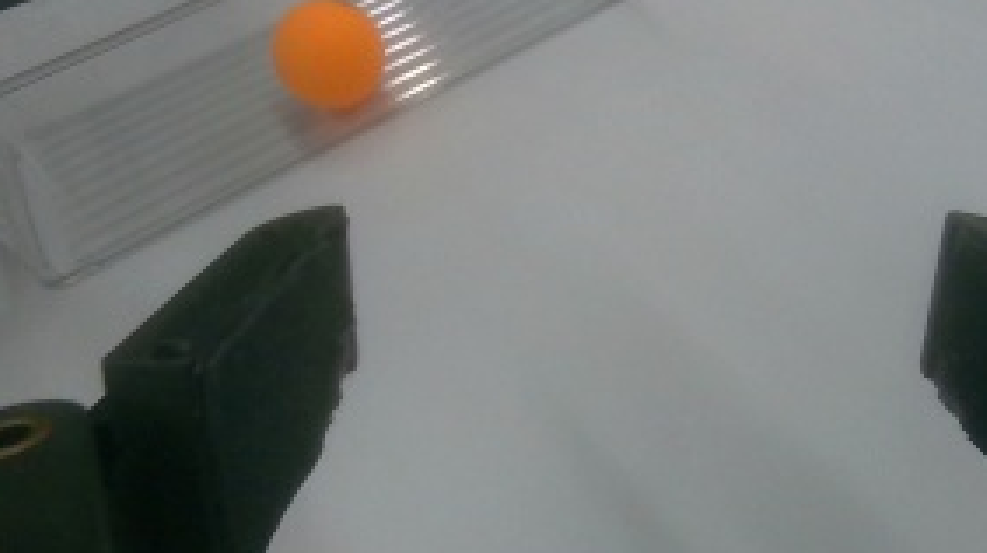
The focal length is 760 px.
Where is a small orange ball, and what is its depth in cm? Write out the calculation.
Position in the image: (327, 40)
Endpoints: (274, 56), (383, 56)
Apparent span = 383 - 274 = 109 px
Physical span ≈ 3.7 cm
Distance = focal length × physical span / apparent span = 760 × 3.7 / 109 = 25.8 cm
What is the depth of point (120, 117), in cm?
30.8
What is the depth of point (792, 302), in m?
0.221
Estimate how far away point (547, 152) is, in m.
0.273
